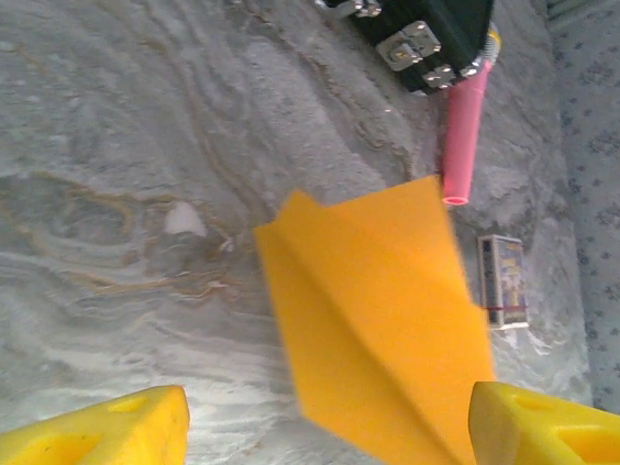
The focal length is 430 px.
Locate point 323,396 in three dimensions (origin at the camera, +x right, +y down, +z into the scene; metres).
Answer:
(0.007, 0.083, 0.216)

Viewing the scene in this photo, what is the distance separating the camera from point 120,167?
20.6 cm

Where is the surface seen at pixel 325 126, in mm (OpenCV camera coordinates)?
(11, -73, 301)

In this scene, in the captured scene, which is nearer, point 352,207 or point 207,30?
point 352,207

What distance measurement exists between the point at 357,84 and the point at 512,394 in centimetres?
28.8

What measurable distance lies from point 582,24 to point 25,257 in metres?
0.833

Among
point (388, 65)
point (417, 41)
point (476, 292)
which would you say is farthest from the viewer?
point (476, 292)

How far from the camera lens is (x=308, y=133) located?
0.290m

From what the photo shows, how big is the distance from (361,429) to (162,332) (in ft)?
0.357

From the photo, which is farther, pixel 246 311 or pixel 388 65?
pixel 388 65

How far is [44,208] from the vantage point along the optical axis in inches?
7.22

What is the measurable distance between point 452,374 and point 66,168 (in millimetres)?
195

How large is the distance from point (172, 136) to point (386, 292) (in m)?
0.135

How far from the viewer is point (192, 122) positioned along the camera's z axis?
235mm

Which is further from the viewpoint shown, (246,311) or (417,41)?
(417,41)

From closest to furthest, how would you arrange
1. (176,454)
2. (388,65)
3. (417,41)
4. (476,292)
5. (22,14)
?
(176,454) < (22,14) < (417,41) < (388,65) < (476,292)

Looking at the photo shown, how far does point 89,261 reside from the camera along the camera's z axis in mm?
192

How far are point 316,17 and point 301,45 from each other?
0.102ft

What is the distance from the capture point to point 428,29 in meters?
0.299

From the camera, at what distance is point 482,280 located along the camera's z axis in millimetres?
408

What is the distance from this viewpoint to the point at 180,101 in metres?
0.232

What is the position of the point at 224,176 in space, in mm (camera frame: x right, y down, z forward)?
(-47, -31, 243)

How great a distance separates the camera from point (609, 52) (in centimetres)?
65.6
